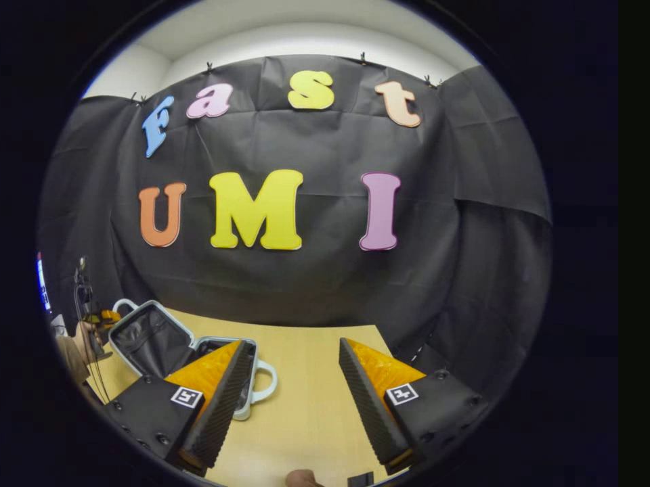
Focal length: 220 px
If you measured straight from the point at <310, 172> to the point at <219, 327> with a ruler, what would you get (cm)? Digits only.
81.2

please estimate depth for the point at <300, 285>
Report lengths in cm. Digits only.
85.8

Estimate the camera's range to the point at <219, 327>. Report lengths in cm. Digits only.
81.1

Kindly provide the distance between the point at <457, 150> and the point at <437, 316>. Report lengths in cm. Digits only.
94.5

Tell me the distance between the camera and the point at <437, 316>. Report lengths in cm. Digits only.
99.3

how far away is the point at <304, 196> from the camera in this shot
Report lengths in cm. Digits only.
80.4

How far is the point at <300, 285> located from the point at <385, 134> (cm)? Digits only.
78.0

